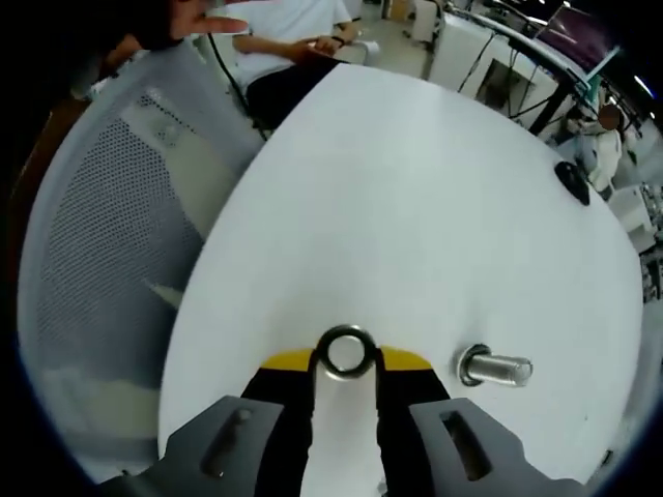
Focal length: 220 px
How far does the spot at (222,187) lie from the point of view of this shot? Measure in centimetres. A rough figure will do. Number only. 19
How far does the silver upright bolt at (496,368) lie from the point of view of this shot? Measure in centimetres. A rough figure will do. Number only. 9
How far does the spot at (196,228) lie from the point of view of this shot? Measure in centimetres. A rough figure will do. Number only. 18
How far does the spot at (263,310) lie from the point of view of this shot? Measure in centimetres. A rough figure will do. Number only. 15
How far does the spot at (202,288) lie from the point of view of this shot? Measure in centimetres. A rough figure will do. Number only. 16
